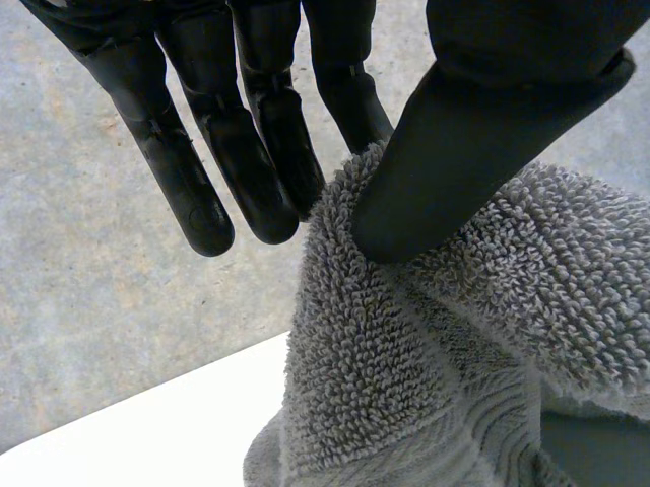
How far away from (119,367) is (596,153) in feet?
3.576

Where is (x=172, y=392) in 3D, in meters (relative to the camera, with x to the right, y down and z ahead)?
(-0.230, 0.217, 0.592)

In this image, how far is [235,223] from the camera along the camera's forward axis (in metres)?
0.660

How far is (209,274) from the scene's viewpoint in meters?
0.651

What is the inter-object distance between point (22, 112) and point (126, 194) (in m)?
0.171

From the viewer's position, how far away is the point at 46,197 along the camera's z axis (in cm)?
56.9

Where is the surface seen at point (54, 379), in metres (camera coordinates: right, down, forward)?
(-0.402, 0.197, 0.584)

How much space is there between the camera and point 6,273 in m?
0.558

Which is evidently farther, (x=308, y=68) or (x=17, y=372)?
(x=308, y=68)

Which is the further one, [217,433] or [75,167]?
[75,167]

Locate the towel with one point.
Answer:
(427, 346)

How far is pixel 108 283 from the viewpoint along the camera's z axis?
602mm

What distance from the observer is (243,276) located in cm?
66.9

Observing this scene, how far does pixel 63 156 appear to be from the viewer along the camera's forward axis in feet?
1.883

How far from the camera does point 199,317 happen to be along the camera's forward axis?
649 millimetres

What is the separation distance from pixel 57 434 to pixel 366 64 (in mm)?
775

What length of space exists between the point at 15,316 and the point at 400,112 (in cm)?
70.9

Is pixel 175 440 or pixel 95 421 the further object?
pixel 95 421
